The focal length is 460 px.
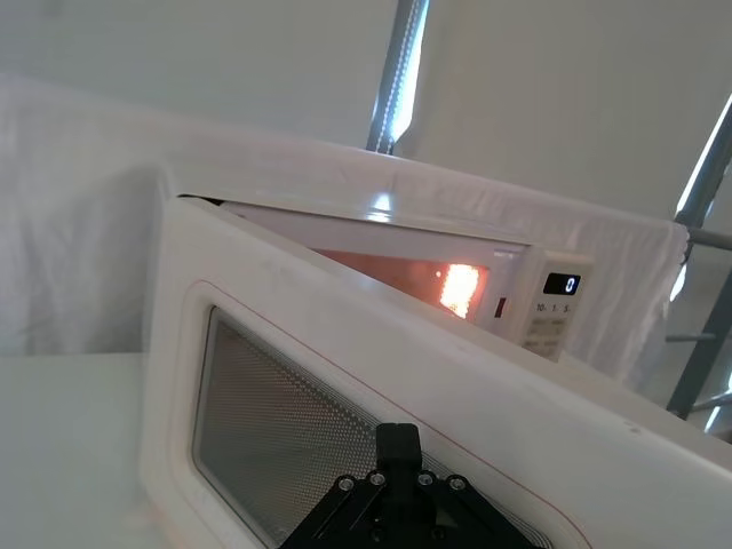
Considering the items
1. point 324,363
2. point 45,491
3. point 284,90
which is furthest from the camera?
point 284,90

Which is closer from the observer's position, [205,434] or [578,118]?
[205,434]

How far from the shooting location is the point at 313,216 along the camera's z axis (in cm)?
34.3

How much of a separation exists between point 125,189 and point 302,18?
1.505ft

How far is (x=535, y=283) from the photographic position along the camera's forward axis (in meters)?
0.469

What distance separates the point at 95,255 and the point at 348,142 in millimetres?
523

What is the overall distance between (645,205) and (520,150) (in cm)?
58.4

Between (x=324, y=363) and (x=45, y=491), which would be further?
(x=45, y=491)

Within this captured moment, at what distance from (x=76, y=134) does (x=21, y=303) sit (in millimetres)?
224

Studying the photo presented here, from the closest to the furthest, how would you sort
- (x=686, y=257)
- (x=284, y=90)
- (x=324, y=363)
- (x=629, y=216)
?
(x=324, y=363) < (x=284, y=90) < (x=629, y=216) < (x=686, y=257)

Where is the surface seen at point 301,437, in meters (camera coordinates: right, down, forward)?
(-0.036, 0.085, 0.235)

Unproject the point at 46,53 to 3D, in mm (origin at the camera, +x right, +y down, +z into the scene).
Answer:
(-460, -315, 638)

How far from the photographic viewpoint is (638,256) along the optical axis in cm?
116.1

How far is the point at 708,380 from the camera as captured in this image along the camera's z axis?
184.7cm

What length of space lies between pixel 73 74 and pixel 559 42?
0.989m

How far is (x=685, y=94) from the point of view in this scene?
1.309 metres

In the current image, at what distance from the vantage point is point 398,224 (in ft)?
1.267

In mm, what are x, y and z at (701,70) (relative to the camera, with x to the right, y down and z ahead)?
(964, -595, 1307)

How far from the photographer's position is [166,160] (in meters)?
0.584

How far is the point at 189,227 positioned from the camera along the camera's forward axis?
28.7 cm

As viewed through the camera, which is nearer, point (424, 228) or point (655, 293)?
point (424, 228)

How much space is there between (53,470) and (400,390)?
1.170 feet

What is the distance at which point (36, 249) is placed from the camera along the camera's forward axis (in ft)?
1.808
